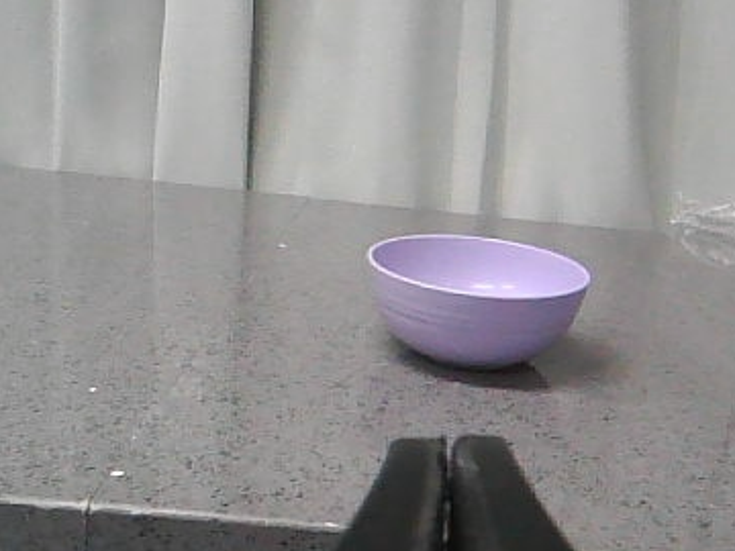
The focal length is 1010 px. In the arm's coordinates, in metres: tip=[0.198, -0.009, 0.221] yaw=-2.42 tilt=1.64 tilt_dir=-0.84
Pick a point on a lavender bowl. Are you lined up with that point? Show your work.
Lavender bowl: at (468, 301)
Going straight down, the gripper lands: below the image
Error right in the image: about 0.032 m
Error up in the image: about 0.405 m
Image right, in the arm's axes = (cos(yaw), sin(yaw)) = (cos(-2.42), sin(-2.42)) = (-0.751, -0.661)
Image up, in the arm's axes = (-sin(yaw), cos(yaw)) = (0.661, -0.751)
Move = error right * image right + error up * image up = 0.032 * (-0.751, -0.661) + 0.405 * (0.661, -0.751) = (0.244, -0.325) m
New position = tip + move = (0.198, -0.009) + (0.244, -0.325) = (0.442, -0.334) m
Length of the move = sqrt(0.244^2 + (-0.325)^2) = 0.406 m
Lined up (within 0.02 m)? 0.406 >= 0.02, so no
